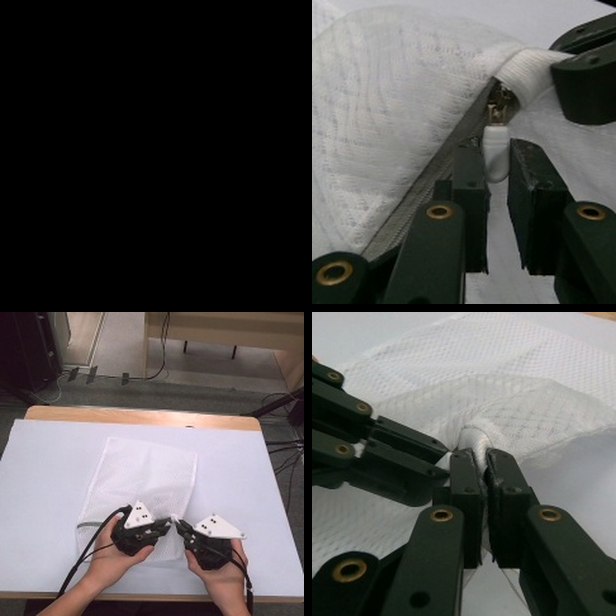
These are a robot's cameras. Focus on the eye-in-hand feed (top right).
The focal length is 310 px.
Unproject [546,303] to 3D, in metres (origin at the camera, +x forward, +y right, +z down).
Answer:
(0.154, 0.042, 0.076)

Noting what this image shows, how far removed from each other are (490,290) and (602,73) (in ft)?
0.389

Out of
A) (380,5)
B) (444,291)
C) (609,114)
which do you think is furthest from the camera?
(380,5)

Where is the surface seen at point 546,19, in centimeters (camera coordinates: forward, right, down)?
(30.8, 8.1, -13.1)

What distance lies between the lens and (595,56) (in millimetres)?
86

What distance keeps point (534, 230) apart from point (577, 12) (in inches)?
12.35

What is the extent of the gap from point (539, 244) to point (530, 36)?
25.3 centimetres

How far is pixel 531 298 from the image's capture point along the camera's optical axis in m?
0.155

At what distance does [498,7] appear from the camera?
0.313m

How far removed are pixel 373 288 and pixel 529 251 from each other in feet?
0.122

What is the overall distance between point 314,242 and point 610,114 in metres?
0.123

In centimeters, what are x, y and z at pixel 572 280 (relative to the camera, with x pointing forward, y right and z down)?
(6.6, 2.3, 2.7)

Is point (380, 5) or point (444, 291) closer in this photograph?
point (444, 291)

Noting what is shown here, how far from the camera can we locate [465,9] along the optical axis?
304 mm

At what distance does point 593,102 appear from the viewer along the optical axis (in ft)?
0.290

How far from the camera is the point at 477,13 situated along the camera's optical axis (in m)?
0.302

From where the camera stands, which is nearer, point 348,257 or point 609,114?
point 348,257

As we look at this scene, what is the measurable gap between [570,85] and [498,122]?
0.92 inches

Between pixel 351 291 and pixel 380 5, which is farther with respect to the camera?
pixel 380 5

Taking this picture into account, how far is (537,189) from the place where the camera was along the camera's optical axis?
0.072 m

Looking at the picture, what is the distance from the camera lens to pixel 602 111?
91 mm

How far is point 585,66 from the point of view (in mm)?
85

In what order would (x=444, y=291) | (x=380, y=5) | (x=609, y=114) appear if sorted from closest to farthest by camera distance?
(x=444, y=291), (x=609, y=114), (x=380, y=5)
